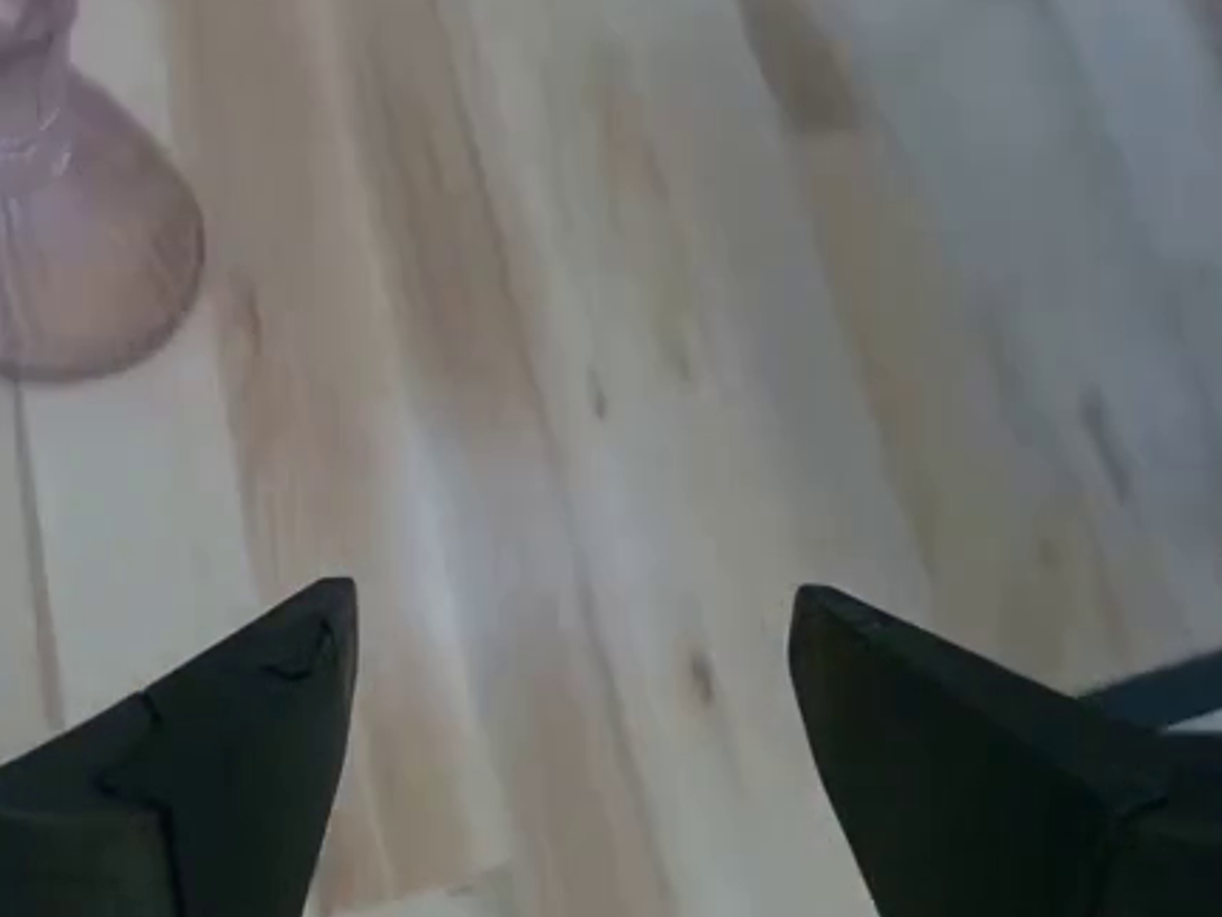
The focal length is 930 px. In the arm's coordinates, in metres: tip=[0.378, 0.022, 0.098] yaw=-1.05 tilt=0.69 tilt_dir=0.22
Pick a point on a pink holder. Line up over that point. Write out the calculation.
Pink holder: pixel (9, 191)
Where the gripper would land: (421, 679)
Gap right in the picture ≈ -0.089 m
Gap up in the picture ≈ 0.084 m
Picture right, in the arm's axes = (cos(yaw), sin(yaw)) = (cos(-1.05), sin(-1.05)) = (0.498, -0.867)
Picture up, in the arm's axes = (-sin(yaw), cos(yaw)) = (0.867, 0.498)
Move = gap right * picture right + gap up * picture up = -0.089 * (0.498, -0.867) + 0.084 * (0.867, 0.498) = (0.029, 0.119) m
Target = tip + move = (0.378, 0.022) + (0.029, 0.119) = (0.407, 0.141) m
Length of the move = sqrt(0.029^2 + 0.119^2) = 0.122 m
Lined up already (within 0.02 m)? 0.122 >= 0.02, so no
